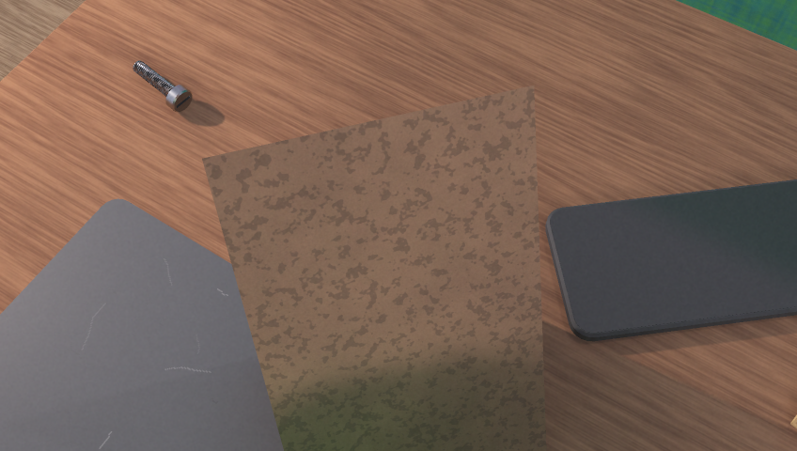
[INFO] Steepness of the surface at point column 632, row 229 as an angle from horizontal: 0 degrees
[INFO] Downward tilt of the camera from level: 60 degrees
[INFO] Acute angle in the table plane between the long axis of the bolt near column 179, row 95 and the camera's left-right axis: 41 degrees
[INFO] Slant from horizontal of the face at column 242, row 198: 64 degrees
